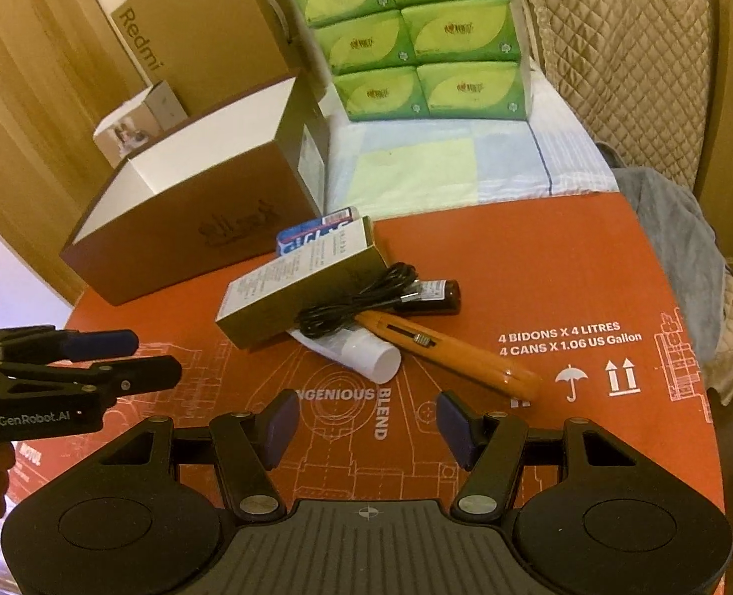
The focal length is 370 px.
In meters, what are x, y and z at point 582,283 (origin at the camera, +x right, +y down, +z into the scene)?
(0.165, -0.012, 0.251)

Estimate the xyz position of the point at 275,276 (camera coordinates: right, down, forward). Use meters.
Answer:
(-0.072, -0.017, 0.289)

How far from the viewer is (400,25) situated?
35.9 cm

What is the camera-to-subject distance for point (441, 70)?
39.1 cm

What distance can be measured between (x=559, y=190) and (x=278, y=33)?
1.647 ft

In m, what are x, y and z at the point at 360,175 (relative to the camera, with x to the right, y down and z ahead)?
(-0.008, -0.145, 0.426)

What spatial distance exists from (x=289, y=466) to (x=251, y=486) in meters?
0.197

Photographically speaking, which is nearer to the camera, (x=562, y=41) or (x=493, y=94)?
(x=493, y=94)

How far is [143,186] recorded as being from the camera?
0.548 meters

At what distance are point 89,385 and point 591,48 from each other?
0.768 m

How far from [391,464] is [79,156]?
72.6cm

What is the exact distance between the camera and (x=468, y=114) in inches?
16.92

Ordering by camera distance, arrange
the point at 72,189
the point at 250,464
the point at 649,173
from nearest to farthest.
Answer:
1. the point at 250,464
2. the point at 649,173
3. the point at 72,189

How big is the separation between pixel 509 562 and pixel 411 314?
236 millimetres

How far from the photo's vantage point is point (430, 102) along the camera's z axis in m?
0.439

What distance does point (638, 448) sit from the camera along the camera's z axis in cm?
16.8

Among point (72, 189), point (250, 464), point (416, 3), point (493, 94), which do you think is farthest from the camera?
point (72, 189)

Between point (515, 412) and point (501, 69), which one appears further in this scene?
point (501, 69)

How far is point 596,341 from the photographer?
0.220 meters

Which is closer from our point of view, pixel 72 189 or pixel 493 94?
pixel 493 94

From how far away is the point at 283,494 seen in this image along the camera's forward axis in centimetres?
22.4

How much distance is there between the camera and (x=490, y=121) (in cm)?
42.1

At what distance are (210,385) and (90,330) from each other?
0.297 meters
